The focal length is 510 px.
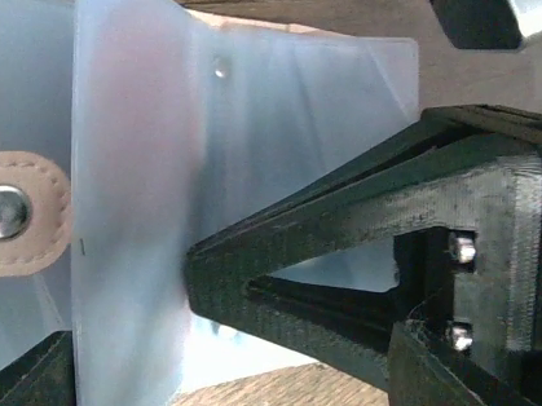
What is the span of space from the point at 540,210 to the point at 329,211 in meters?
0.04

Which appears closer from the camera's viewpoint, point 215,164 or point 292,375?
point 215,164

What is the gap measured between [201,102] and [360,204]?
0.06 m

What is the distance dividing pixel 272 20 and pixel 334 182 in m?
0.06

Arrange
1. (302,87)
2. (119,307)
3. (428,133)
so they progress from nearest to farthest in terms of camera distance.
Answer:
(119,307)
(428,133)
(302,87)

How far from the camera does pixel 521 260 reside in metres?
0.10

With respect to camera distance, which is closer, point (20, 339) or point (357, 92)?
point (20, 339)

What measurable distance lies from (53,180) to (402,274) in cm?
9.8

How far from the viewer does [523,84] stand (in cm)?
25.1

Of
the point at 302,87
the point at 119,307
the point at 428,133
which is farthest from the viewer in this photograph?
the point at 302,87

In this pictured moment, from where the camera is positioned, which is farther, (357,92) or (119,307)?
(357,92)

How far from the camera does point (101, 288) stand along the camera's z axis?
9.8cm

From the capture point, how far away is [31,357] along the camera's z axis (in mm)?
77

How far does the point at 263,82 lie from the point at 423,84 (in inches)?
3.20

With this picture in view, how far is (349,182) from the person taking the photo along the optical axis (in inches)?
5.01

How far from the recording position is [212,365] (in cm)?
14.4

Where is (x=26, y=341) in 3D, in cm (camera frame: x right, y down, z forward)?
(-5.6, 3.2, 11.3)

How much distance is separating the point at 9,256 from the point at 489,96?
213 mm

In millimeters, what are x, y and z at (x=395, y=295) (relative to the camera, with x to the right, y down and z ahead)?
(35, 26, 146)

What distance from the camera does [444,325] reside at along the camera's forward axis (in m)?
0.12

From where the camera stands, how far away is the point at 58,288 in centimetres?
11.5

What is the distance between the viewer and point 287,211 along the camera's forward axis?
125 millimetres

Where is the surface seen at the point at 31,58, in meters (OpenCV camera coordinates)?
(-0.055, -0.033, 0.112)
